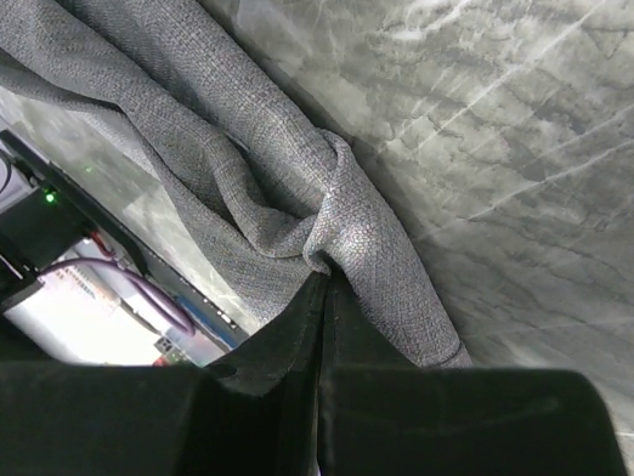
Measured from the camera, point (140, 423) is 3.3 cm away.
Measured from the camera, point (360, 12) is 8.6 cm away.
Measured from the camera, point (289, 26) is 10.2 cm away.
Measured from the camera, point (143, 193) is 28.9 cm away.
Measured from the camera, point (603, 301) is 9.4 cm away.
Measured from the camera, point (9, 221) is 43.3 cm away.
